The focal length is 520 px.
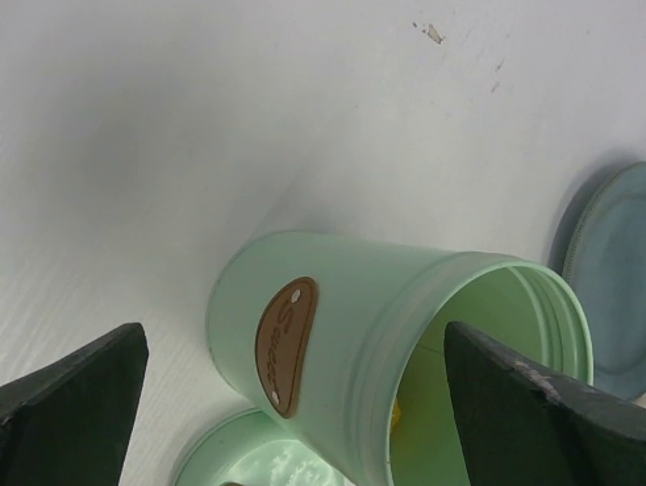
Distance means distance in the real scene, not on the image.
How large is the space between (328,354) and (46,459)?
0.107 m

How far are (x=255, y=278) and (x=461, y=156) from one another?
0.194 m

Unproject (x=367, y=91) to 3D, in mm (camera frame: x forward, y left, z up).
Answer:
(322, -27, 93)

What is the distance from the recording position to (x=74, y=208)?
23.8 cm

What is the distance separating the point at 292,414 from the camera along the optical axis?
202mm

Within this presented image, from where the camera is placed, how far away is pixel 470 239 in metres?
0.381

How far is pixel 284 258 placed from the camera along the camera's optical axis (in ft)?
0.796

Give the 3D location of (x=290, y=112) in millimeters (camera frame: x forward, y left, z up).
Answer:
(295, 19, 74)

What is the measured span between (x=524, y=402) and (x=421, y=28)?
0.300m

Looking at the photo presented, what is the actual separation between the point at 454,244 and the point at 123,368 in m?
0.287

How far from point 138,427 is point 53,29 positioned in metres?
0.198

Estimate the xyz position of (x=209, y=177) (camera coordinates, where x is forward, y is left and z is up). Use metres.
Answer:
(0.273, 0.060, 0.035)

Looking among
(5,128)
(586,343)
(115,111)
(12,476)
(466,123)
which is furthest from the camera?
(466,123)

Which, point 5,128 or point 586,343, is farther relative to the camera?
point 5,128

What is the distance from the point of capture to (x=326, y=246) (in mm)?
235

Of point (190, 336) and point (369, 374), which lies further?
point (190, 336)

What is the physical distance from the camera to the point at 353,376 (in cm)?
16.9

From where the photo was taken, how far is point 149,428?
0.265 m

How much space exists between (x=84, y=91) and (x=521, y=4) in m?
0.317

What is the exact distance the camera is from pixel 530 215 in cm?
41.4

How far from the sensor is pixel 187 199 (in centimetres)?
26.7

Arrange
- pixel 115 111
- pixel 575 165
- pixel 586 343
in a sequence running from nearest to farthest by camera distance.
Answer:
pixel 586 343, pixel 115 111, pixel 575 165

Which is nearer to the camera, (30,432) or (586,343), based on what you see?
(30,432)
